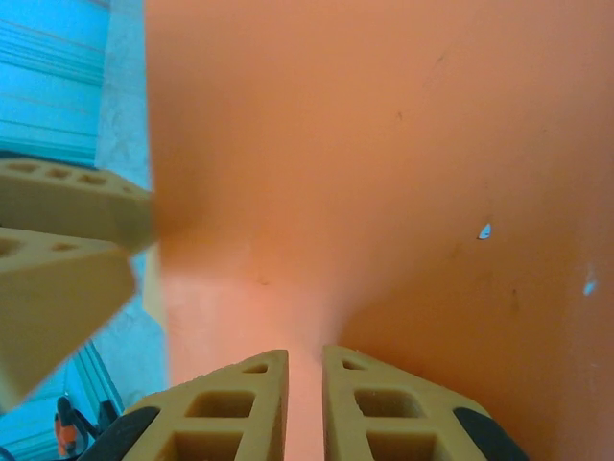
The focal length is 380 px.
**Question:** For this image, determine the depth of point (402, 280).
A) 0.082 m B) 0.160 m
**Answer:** A

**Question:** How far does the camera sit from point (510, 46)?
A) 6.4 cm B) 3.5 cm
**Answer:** A

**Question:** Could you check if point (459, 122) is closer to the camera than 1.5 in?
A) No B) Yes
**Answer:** A

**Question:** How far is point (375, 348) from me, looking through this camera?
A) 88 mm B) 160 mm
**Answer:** A

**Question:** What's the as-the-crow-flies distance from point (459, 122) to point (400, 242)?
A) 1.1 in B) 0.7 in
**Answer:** A

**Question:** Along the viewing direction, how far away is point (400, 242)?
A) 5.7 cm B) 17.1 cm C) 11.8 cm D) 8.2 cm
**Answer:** D

